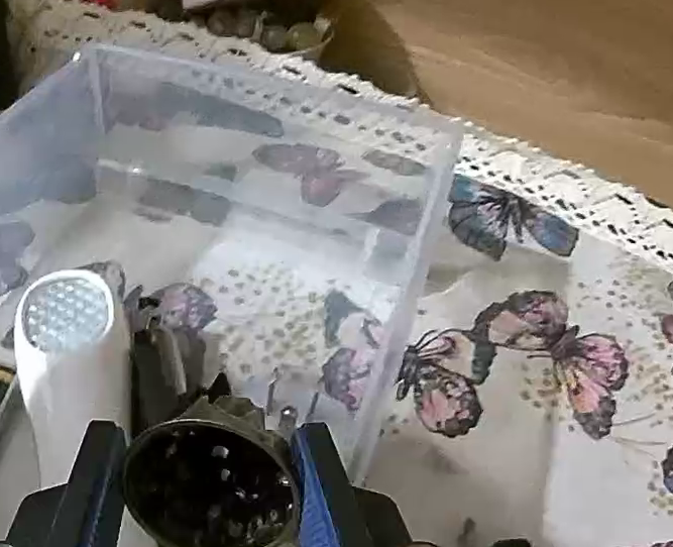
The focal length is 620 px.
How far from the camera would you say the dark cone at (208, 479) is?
10.9 cm

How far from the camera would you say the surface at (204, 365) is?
22.3 cm

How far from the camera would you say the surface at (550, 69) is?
36.7 cm

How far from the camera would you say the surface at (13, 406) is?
19.1 cm

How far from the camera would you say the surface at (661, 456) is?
23.0 cm

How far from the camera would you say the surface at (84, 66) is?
23.8 cm

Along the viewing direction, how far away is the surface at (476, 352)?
25.2 cm

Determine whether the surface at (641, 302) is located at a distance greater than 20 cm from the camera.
yes

